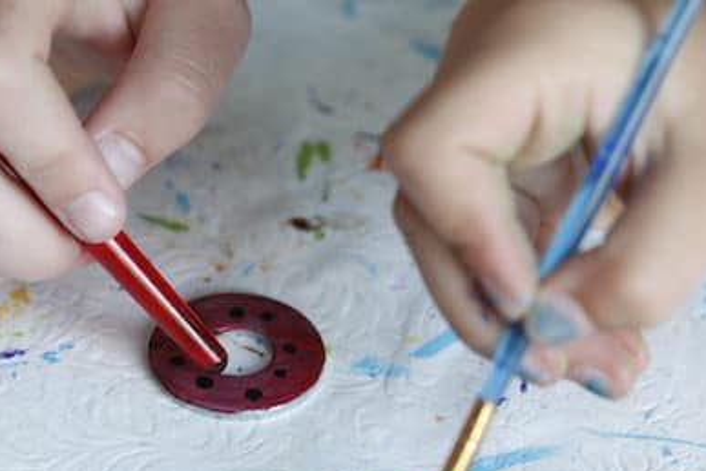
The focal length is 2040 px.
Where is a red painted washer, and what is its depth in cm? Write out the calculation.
Position in the image: (249, 387)
Edge pixels: (154, 369), (321, 345)
Apparent span = sqrt((321 - 154)^2 + (369 - 345)^2) = 169 px
Real span ≈ 3.6 cm
Depth = focal length * real span / apparent span = 2040 * 3.6 / 169 = 43.5 cm
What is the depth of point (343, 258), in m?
0.469
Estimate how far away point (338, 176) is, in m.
0.498
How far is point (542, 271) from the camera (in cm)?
35.7
